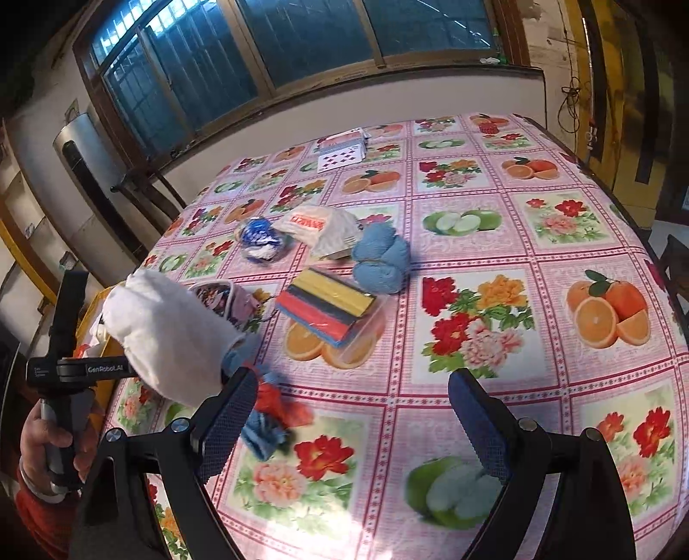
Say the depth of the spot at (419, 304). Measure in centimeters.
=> 21.6 cm.
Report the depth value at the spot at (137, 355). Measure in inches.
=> 5.0 in.
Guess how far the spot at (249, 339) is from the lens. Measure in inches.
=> 9.7 in.
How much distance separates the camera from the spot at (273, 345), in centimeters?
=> 23.4 cm.
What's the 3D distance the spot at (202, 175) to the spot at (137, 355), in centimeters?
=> 181.1 cm.
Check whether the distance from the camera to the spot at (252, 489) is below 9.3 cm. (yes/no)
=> No.
